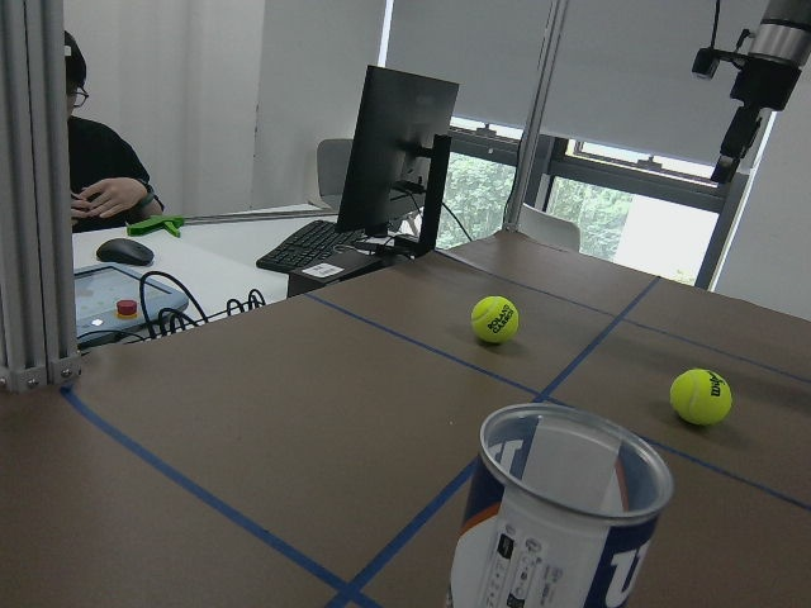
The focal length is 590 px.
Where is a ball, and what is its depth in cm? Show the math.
Pixel: (700, 392)
Edges: (701, 369), (701, 424)
Span in the image = 424 - 369 = 55 px
Physical span ≈ 6.7 cm
Depth = focal length × physical span / span in the image = 590 × 6.7 / 55 = 71.9 cm
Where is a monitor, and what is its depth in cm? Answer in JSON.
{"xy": [401, 145], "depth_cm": 126.2}
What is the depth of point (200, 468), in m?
0.51
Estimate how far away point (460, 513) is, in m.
0.51
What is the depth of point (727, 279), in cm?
238.0
